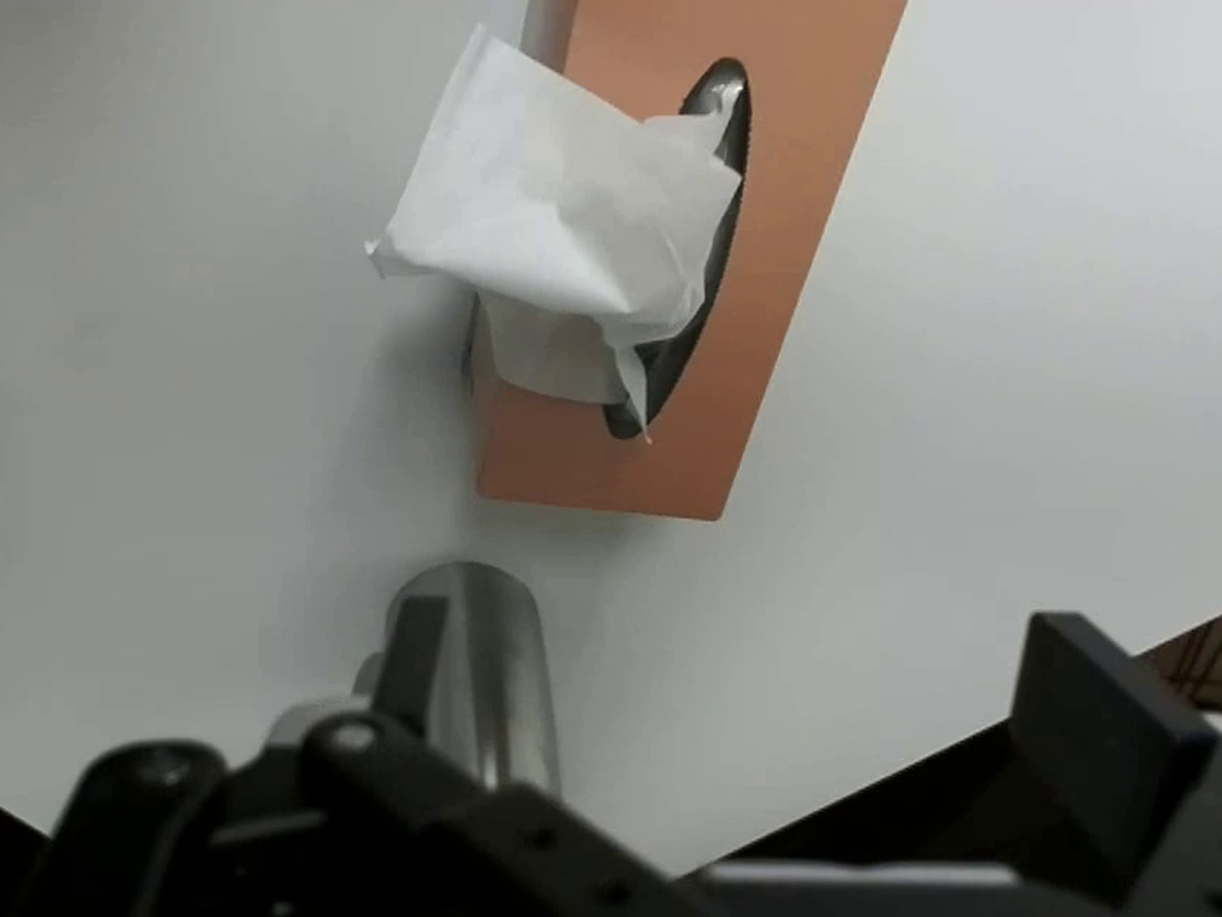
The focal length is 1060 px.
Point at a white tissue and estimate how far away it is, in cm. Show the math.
Position in the image: (551, 202)
Edge pixels: (409, 178), (704, 278)
Apparent span = sqrt((704 - 409)**2 + (278 - 178)**2) = 311 px
Actual span ~ 10.1 cm
Depth = focal length * actual span / apparent span = 1060 * 10.1 / 311 = 34.4 cm
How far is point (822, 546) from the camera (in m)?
0.67
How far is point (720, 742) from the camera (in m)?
0.77
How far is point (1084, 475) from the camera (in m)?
0.66
